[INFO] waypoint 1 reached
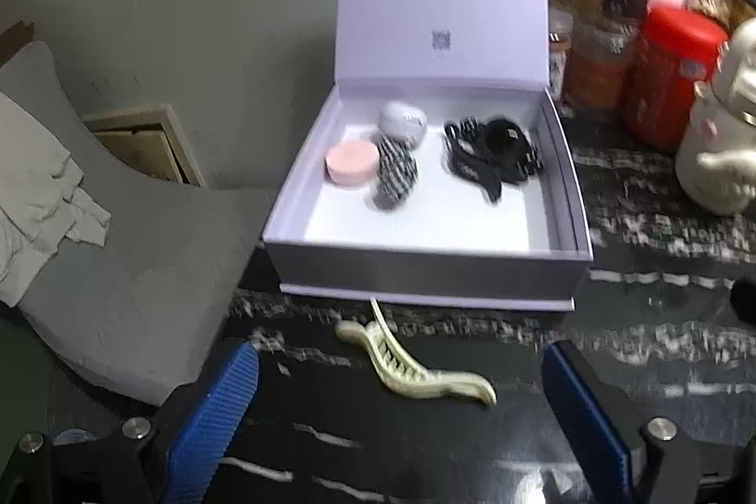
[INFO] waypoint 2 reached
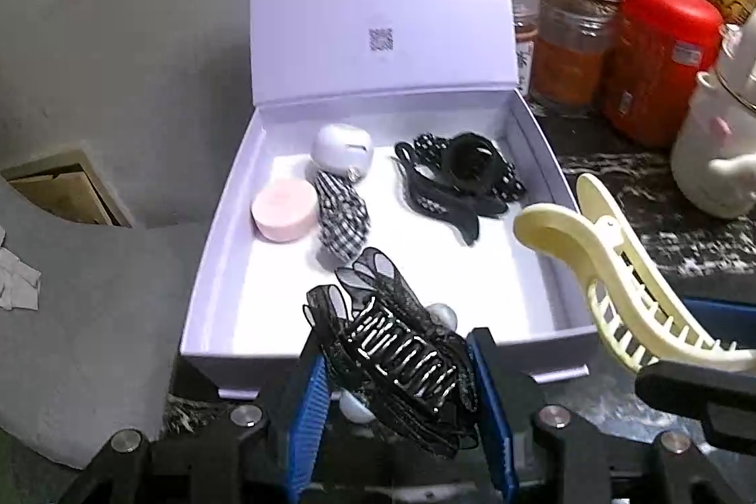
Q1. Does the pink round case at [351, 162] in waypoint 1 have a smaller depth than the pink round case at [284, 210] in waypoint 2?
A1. no

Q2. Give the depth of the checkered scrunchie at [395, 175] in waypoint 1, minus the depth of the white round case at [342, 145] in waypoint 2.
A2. 49 millimeters

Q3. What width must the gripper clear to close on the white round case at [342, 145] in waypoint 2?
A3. 47 millimeters

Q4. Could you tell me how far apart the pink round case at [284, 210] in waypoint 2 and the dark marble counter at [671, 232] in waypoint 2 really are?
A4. 306 millimeters

